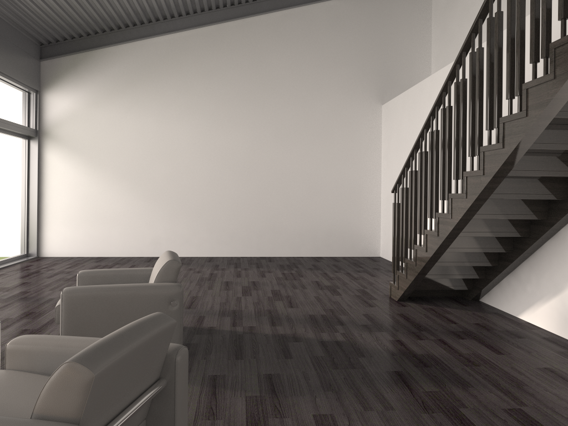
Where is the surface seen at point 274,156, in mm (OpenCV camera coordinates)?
(-178, -724, 9549)

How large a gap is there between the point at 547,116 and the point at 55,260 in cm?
819

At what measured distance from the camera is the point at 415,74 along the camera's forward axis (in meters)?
9.81

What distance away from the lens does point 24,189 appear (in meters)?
8.98

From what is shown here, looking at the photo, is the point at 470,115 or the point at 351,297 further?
the point at 351,297

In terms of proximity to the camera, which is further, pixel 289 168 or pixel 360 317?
pixel 289 168

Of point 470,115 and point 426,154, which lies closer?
point 470,115

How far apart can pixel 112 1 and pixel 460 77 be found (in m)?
5.64

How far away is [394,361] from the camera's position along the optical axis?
358 cm

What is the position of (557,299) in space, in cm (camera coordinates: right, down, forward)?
(242, 94, 435)

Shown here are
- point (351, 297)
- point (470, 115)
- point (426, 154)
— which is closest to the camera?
point (470, 115)

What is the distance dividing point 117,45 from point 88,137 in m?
1.82

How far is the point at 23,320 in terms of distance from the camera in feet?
15.1

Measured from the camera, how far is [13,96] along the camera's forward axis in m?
9.11

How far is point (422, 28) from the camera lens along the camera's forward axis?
32.2 feet

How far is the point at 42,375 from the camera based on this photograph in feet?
7.07

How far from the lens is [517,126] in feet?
10.6

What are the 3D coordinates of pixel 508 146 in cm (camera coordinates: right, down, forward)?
(153, -32, 334)

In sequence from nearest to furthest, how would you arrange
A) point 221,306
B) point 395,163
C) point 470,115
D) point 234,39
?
point 470,115 → point 221,306 → point 395,163 → point 234,39

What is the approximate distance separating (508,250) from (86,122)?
761cm

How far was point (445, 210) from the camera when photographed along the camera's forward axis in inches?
264

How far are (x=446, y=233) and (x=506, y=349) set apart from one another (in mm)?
1036

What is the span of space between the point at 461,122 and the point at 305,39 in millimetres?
6138
